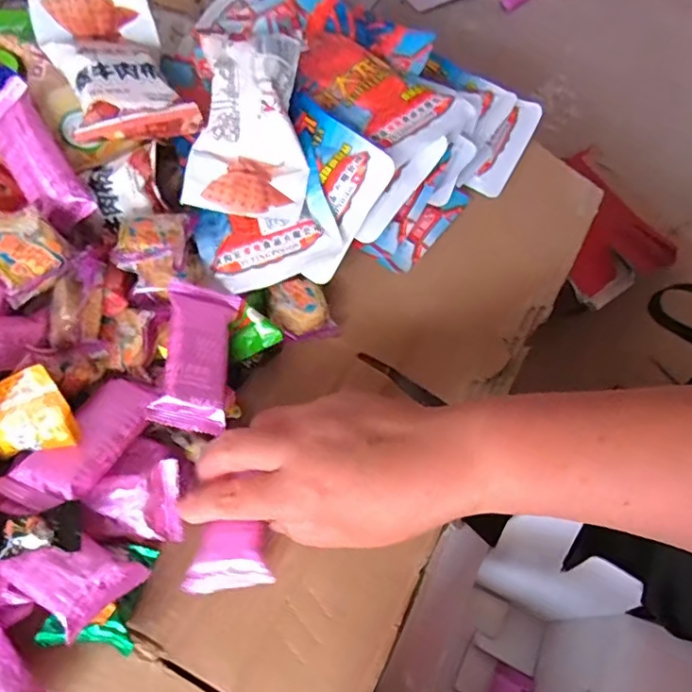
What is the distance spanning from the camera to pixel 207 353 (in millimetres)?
343

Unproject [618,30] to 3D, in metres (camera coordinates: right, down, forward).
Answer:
(0.679, -0.775, 1.433)

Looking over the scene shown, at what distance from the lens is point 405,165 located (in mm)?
400

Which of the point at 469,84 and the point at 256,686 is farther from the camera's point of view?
the point at 469,84

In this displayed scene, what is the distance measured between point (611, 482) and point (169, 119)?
341 mm

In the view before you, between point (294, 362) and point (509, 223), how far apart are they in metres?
0.229

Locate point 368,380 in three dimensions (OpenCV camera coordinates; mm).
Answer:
(17, 26, 401)

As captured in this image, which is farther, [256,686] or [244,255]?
[244,255]

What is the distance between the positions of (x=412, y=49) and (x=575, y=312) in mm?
628

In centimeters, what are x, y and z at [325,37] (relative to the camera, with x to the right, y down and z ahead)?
(-1.5, -24.0, 46.1)

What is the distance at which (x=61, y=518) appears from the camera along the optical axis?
0.920 feet

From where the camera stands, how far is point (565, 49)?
137.4cm

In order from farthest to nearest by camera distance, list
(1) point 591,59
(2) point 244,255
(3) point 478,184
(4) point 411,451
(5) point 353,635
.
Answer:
(1) point 591,59, (3) point 478,184, (2) point 244,255, (5) point 353,635, (4) point 411,451

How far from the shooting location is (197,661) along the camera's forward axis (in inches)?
11.76

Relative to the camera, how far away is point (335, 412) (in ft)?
1.001

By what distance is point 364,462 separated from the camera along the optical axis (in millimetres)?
284

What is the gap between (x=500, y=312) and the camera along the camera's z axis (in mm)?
448

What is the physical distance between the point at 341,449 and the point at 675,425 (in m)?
0.170

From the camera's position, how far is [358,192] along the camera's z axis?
0.381 metres

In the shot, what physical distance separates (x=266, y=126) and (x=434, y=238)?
6.16 inches

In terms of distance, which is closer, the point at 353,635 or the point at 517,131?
the point at 353,635

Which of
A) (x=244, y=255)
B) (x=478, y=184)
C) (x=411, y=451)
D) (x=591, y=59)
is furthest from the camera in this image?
(x=591, y=59)

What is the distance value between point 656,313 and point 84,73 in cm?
62.8
